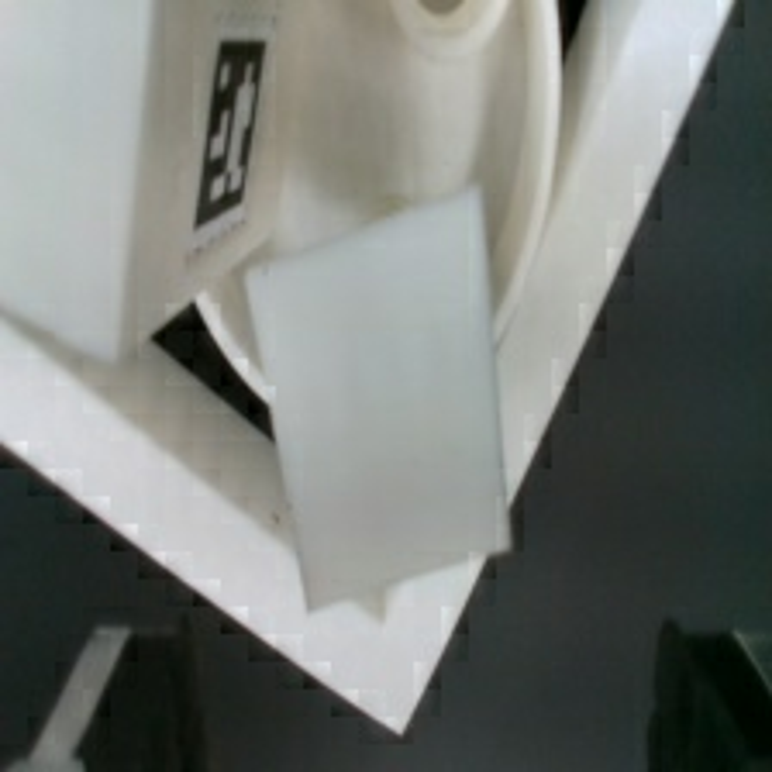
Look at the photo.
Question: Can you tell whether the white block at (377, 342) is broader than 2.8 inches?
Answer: no

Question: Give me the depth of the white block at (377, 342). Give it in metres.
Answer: 0.081

